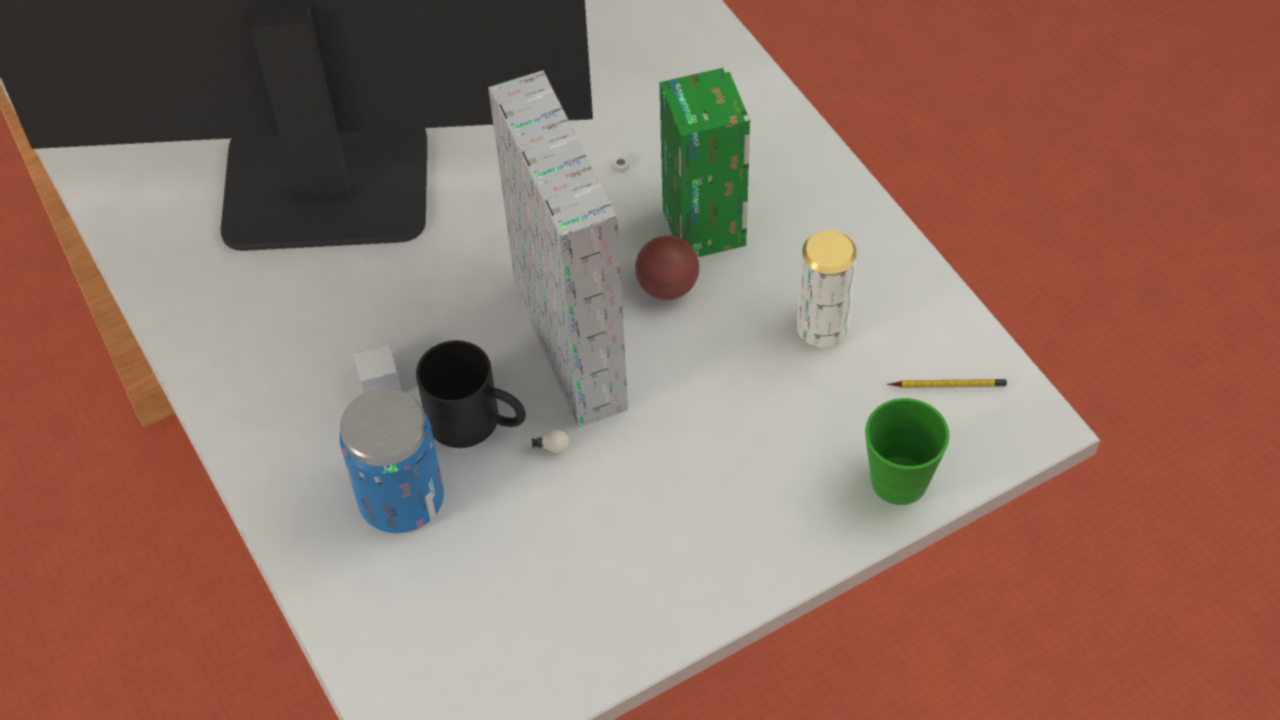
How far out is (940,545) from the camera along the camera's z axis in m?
2.675

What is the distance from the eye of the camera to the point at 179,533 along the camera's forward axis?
2.717 metres

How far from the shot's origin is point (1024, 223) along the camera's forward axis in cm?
299.2

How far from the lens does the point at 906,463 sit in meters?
1.888

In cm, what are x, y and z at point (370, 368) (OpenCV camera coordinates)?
(-26.8, 0.8, 192.2)

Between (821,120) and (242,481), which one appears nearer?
(242,481)

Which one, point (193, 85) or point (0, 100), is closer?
point (193, 85)

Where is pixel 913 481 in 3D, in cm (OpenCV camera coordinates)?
(25.7, 11.4, 181.6)

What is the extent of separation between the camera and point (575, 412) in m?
1.912

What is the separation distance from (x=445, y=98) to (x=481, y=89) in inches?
1.57

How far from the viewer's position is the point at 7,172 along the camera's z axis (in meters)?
3.104

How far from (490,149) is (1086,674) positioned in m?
1.083

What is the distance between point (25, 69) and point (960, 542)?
140.3 cm

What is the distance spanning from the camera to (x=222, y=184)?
2.118m

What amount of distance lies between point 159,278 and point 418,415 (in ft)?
1.413

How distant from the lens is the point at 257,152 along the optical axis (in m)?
2.129
